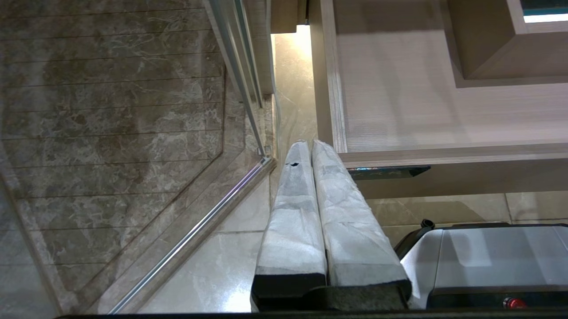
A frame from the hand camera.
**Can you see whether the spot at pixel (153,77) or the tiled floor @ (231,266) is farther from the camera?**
the spot at pixel (153,77)

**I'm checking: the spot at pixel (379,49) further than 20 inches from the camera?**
no

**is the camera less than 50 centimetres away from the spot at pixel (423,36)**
yes

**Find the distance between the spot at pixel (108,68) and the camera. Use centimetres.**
48.1 centimetres

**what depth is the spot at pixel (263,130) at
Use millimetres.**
436 millimetres

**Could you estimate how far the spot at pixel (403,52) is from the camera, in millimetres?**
318 millimetres

